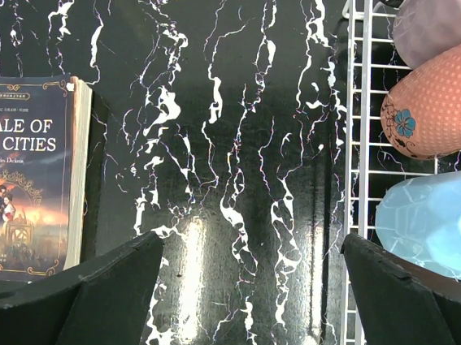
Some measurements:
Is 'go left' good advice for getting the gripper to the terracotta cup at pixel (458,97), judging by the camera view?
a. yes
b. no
b.

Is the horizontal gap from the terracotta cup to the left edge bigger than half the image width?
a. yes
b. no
a.

